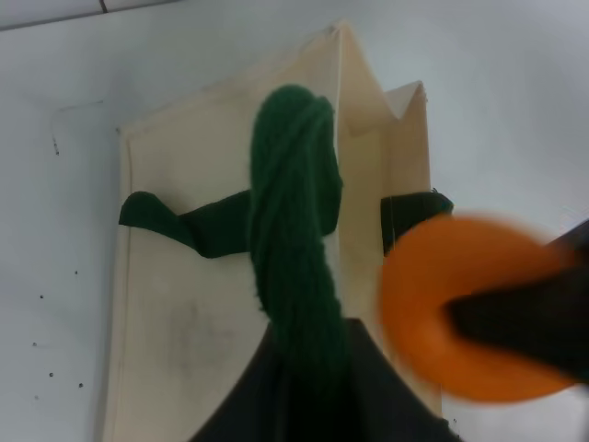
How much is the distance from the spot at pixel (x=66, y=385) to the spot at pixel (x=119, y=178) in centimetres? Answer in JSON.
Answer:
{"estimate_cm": 17.2}
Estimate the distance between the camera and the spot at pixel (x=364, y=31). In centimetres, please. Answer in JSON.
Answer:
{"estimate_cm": 50.5}
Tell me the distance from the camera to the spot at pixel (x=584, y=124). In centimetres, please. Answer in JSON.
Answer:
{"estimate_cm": 49.2}
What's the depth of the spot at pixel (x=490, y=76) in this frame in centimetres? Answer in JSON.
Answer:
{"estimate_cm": 49.8}
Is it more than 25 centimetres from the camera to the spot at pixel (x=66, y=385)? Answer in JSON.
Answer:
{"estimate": true}
